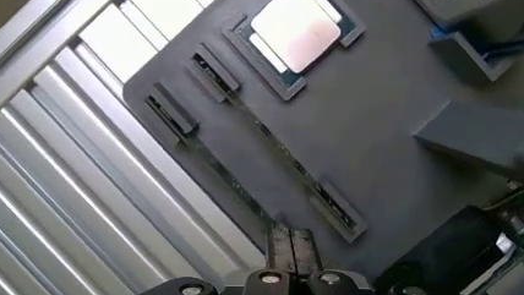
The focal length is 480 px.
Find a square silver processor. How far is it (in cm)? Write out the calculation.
Pixel: (295, 27)
Edge pixels: (270, 1), (321, 55)
Size in pixels = √((321 − 270)² + (55 − 1)²) = 74 px
Actual size ≈ 4.3 cm
Distance from the camera = focal length × actual size / size in pixels = 480 × 4.3 / 74 = 27.9 cm
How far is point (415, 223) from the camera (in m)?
0.296
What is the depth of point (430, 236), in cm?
27.0
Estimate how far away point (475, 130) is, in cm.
23.0
